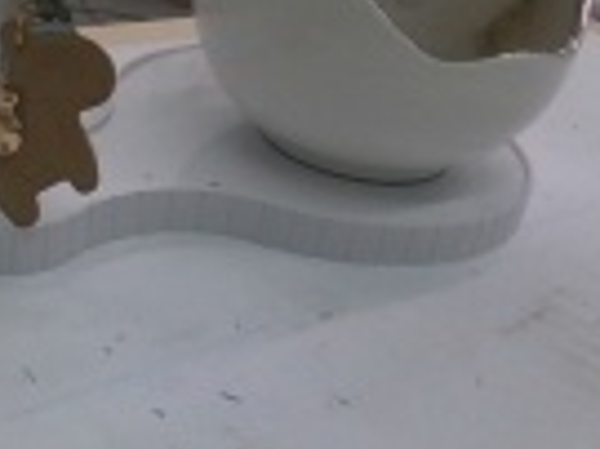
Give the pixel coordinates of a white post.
Not found
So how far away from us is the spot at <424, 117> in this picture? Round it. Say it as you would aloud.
Thirty-two centimetres
